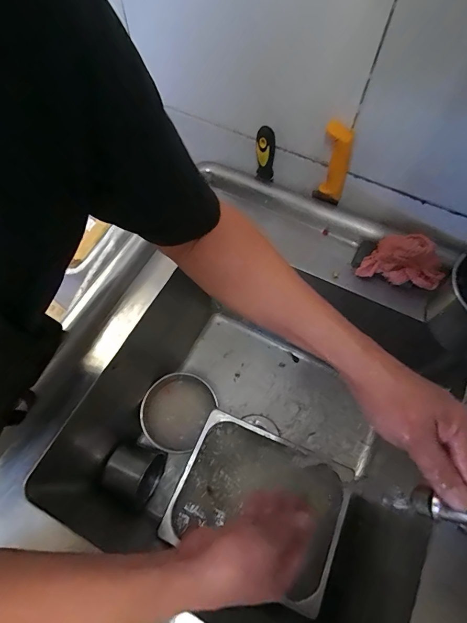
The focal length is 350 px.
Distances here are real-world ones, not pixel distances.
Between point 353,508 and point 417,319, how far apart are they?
1.244ft

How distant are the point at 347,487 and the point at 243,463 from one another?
0.21 m

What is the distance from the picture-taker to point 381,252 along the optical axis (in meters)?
0.58

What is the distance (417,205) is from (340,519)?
58.6 cm

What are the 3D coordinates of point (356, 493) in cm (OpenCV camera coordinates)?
(23.5, 34.9, 67.5)

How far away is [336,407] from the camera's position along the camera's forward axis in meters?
0.85

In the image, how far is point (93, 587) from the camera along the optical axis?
0.26 metres

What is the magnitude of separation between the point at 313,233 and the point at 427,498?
489 mm

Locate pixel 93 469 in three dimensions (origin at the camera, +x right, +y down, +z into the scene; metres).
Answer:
(-0.285, 0.322, 0.720)

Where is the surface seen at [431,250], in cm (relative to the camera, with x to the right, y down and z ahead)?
(32.0, -9.9, 57.2)

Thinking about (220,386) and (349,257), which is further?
(220,386)

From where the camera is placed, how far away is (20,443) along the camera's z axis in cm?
51.0

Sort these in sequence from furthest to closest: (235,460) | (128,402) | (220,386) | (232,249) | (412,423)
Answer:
(220,386)
(128,402)
(235,460)
(232,249)
(412,423)

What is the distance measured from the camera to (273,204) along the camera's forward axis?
67.4 cm

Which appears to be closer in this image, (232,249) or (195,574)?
(195,574)

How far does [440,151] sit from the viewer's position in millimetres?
492

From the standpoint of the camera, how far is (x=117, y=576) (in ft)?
0.89

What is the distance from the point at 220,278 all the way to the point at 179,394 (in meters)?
0.52

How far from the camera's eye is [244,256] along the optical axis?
1.211ft

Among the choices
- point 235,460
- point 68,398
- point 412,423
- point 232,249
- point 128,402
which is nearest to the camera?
point 412,423

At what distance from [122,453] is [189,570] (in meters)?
0.51

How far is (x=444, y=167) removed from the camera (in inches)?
20.56

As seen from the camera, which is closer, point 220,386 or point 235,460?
point 235,460
